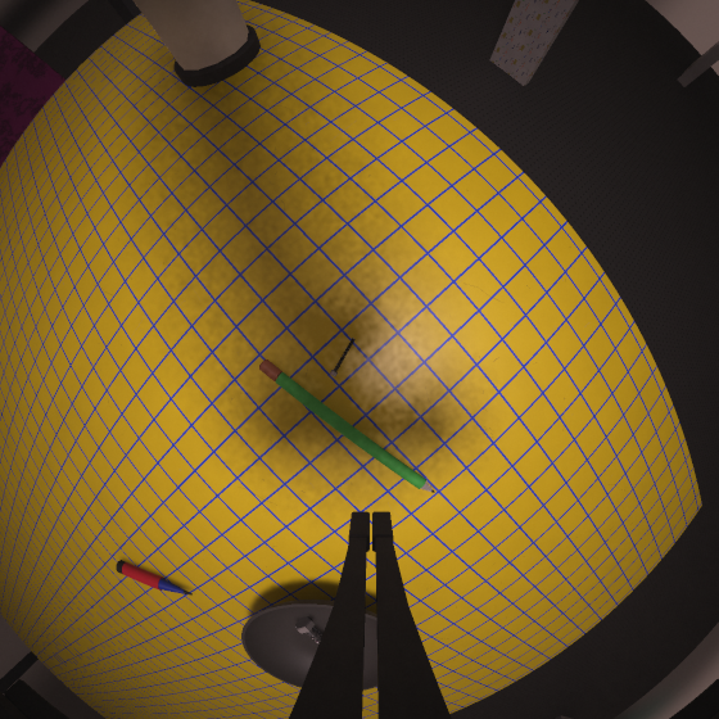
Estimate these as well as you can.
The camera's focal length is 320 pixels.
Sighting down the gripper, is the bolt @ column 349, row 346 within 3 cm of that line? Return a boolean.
False
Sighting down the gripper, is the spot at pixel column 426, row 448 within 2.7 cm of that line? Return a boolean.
False
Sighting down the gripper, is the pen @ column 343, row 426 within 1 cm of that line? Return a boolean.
False
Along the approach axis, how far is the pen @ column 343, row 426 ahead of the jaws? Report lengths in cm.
Close to 9.3 cm.
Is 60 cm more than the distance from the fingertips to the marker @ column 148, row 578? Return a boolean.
True
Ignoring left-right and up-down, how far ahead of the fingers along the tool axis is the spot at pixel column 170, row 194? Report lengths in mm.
I'd say 96 mm.
